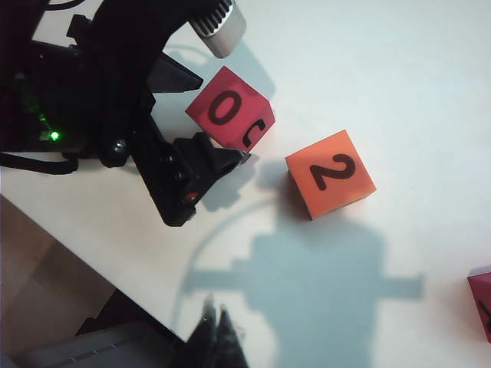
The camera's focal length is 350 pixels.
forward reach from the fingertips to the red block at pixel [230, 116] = 0.207 m
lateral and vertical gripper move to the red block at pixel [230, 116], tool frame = left by 0.011 m / down by 0.020 m
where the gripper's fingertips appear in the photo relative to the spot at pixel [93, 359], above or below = above
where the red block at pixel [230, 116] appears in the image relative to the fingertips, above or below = above
